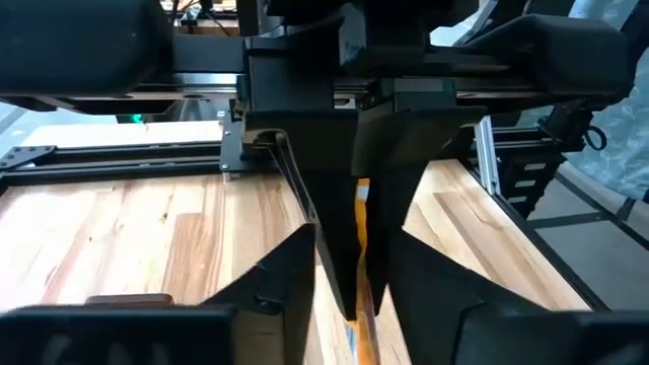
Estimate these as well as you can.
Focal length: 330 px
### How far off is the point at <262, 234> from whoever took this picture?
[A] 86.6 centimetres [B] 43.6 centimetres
B

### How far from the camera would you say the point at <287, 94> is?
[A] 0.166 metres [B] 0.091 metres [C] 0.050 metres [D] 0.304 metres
B

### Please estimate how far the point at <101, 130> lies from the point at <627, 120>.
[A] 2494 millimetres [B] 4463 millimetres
A

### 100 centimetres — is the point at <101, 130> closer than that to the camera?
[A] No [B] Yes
B

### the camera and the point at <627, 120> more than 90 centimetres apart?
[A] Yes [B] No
A

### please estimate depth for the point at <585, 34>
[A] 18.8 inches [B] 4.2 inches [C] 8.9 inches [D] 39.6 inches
B

